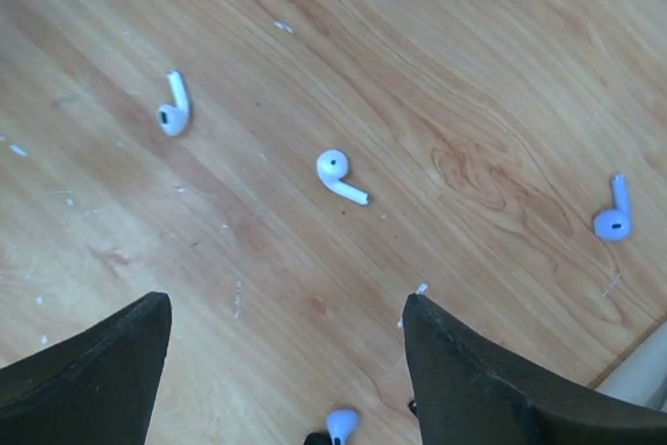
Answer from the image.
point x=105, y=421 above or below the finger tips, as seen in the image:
below
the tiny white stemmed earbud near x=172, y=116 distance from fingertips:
14.6 centimetres
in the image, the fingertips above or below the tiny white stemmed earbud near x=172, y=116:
below
